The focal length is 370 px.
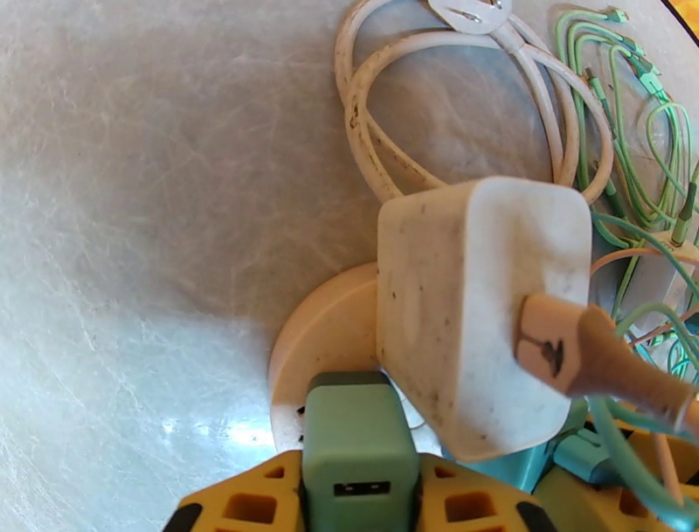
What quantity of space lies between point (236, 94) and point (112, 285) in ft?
0.28

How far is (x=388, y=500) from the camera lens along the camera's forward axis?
67mm

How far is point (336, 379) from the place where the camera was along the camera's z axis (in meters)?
0.10

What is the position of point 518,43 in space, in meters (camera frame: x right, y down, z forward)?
(0.080, -0.113, 0.133)

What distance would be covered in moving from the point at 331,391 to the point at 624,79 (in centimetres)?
25.8

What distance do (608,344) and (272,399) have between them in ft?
0.32

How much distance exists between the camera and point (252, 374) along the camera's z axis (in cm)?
13.7

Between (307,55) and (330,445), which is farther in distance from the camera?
(307,55)

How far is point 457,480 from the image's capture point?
7.2 centimetres

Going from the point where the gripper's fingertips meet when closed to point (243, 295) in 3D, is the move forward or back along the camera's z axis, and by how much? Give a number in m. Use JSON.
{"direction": "forward", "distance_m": 0.041}

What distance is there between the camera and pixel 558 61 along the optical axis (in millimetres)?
137

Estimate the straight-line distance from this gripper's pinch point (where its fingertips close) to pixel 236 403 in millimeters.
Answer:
68

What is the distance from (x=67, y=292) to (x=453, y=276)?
144 mm

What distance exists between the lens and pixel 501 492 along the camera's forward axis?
64 mm

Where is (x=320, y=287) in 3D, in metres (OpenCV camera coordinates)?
(-0.011, 0.002, 0.130)

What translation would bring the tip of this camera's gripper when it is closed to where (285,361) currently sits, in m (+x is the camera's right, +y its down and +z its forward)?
(-0.023, -0.023, 0.021)

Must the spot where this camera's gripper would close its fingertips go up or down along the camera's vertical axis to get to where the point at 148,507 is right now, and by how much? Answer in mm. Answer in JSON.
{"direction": "down", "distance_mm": 66}

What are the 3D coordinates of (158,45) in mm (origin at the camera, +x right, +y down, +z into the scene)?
(-78, -94, 107)

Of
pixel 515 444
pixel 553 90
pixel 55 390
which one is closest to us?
pixel 515 444

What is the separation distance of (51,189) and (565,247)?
0.567ft

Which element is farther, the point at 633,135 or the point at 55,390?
the point at 633,135

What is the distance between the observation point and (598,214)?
0.524 feet

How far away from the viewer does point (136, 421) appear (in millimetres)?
128

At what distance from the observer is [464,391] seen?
0.06 meters

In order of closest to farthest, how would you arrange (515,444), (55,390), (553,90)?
(515,444) < (55,390) < (553,90)

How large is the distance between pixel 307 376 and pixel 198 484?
0.09m

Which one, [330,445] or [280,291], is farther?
[280,291]
